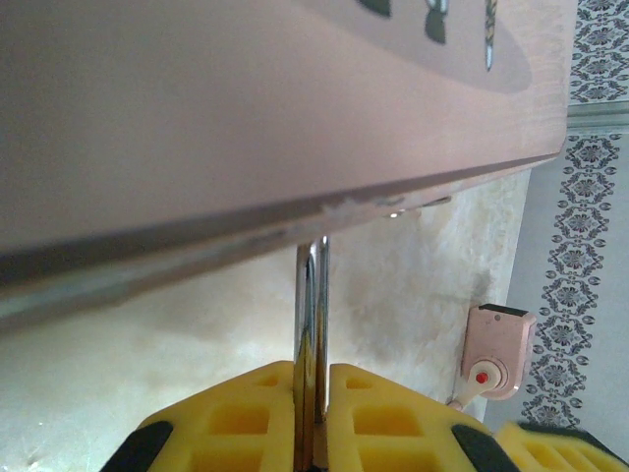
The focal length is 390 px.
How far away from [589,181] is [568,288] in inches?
7.08

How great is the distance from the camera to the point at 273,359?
161 mm

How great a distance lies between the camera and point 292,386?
0.08m

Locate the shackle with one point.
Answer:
[313, 295]

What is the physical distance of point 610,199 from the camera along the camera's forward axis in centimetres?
59.4

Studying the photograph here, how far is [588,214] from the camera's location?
23.77 inches

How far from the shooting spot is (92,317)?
10.1cm

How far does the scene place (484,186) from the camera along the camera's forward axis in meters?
0.39

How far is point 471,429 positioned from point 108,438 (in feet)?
0.32

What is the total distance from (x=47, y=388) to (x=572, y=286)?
0.68 meters

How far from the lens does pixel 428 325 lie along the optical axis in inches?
12.02

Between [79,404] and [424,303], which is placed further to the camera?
[424,303]

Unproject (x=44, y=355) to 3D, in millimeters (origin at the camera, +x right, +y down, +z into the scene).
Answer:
(-64, 28, 93)

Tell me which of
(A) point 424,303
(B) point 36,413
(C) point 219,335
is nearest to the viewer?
(B) point 36,413

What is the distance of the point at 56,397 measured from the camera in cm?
9.6

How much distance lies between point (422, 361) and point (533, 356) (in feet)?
1.27

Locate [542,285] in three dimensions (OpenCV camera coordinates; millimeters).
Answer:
(371, 74, 608)

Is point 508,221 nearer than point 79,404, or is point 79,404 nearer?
point 79,404
